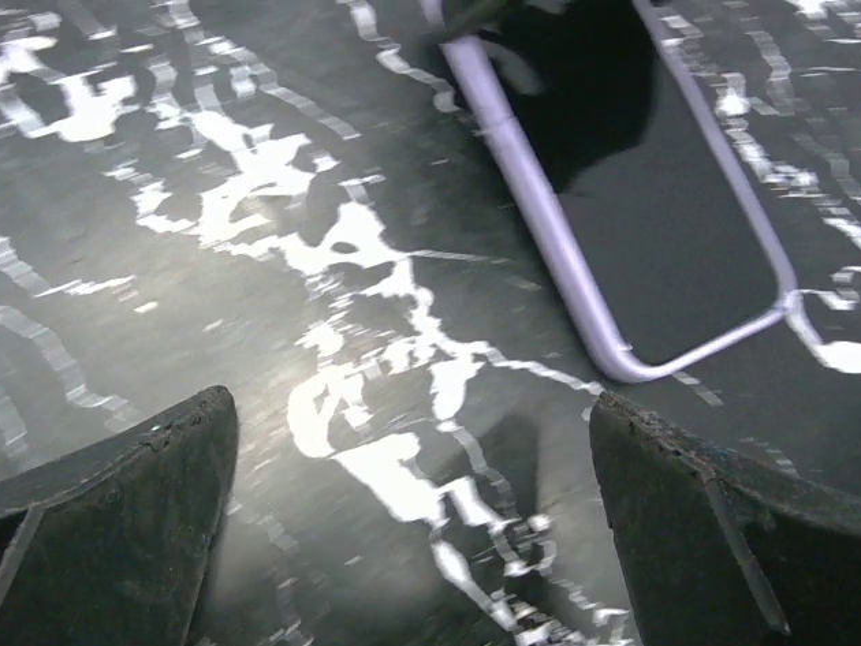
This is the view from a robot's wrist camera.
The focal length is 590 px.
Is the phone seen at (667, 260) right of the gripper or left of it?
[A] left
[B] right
[B] right

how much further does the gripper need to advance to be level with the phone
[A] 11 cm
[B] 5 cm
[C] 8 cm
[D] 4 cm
[B] 5 cm

